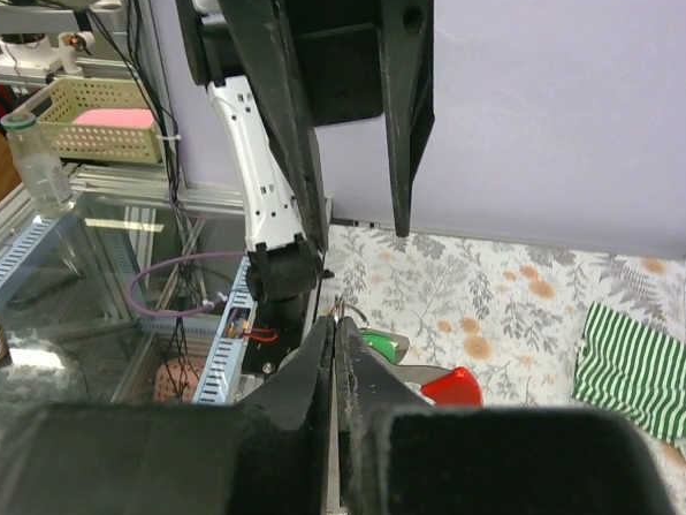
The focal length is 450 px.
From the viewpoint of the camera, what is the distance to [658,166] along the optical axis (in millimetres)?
768

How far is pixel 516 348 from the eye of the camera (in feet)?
2.10

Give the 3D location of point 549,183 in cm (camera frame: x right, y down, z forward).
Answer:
(36.9, -13.1, 80.8)

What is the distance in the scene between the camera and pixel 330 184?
85.0cm

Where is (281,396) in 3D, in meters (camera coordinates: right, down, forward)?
(-0.011, 0.025, 0.081)

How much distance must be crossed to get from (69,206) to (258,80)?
76.4cm

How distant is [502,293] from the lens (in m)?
0.72

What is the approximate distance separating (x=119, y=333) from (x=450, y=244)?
546mm

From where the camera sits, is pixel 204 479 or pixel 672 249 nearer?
pixel 204 479

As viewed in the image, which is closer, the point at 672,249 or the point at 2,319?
the point at 2,319

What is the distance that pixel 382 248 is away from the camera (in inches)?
30.71

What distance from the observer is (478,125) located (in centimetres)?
74.8

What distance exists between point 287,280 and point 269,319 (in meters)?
0.10

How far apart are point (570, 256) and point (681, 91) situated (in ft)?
0.97

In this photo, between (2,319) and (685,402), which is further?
(2,319)

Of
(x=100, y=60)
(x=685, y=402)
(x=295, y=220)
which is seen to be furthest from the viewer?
(x=100, y=60)

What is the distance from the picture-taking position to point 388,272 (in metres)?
0.74

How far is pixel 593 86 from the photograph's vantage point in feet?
2.27

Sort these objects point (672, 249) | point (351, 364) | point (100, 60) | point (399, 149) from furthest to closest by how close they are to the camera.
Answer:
point (100, 60)
point (672, 249)
point (399, 149)
point (351, 364)

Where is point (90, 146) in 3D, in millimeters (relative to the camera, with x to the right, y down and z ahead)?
(-508, -222, 900)

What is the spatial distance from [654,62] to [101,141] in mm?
964

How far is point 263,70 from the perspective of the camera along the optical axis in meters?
0.17

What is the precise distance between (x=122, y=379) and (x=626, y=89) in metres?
0.83
